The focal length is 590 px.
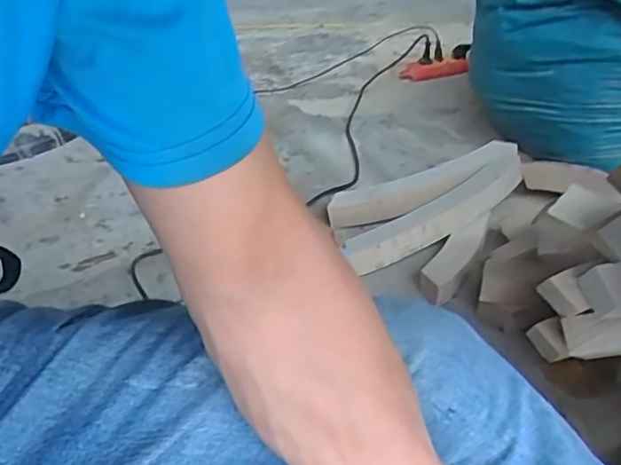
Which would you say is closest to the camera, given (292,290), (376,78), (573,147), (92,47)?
(92,47)

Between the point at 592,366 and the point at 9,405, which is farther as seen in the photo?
the point at 592,366

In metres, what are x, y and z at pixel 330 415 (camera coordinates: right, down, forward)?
(0.010, 0.095, 0.306)

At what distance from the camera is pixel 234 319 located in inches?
11.60

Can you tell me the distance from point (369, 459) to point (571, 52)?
894 mm

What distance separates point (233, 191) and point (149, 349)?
152 millimetres

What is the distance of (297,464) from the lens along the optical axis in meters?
0.323

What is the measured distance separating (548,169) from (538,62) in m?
0.190

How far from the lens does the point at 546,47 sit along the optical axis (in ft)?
3.360

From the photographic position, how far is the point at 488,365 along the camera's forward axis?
15.86 inches

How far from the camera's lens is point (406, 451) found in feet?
1.057

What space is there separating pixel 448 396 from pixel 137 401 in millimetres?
187

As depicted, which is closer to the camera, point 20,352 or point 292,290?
point 292,290

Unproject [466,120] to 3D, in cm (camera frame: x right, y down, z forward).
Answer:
(34.0, -24.5, 129.3)

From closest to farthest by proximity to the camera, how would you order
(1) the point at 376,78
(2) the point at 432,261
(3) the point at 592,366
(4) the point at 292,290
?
(4) the point at 292,290
(3) the point at 592,366
(2) the point at 432,261
(1) the point at 376,78

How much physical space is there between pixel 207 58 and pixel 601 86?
910 mm

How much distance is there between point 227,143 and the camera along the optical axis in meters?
0.253

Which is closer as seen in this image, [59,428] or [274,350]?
[274,350]

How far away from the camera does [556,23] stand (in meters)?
1.030

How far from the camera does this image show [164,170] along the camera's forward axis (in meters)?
0.249

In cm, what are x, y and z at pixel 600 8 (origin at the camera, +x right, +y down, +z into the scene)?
(47.2, -36.5, 96.6)

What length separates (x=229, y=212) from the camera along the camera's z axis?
0.265 metres

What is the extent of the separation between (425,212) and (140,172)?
0.700 metres
